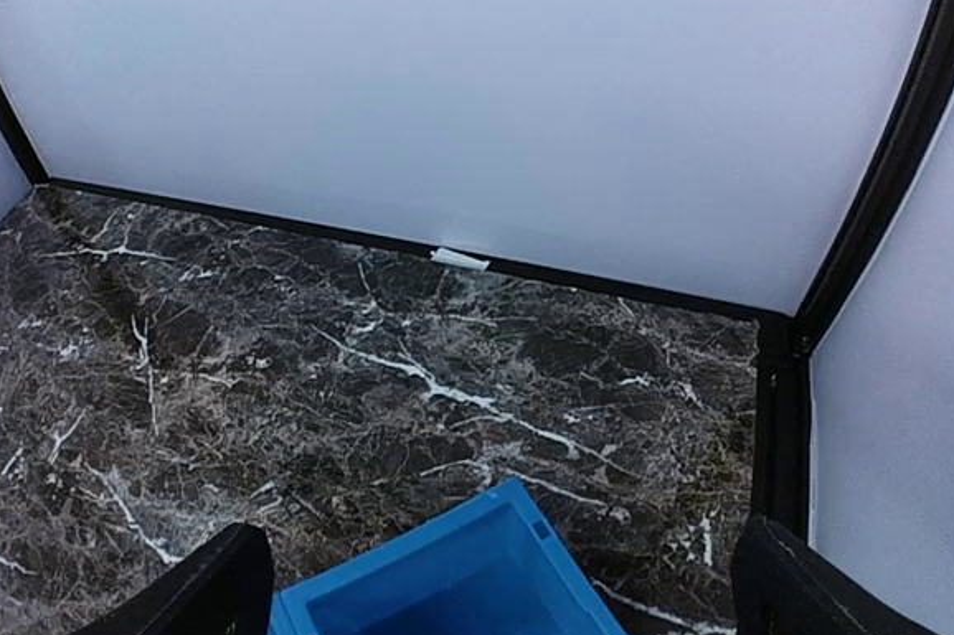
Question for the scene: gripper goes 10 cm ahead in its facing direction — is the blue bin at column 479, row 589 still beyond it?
Yes

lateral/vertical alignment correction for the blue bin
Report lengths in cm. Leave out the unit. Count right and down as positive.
[-1.5, +26.7]

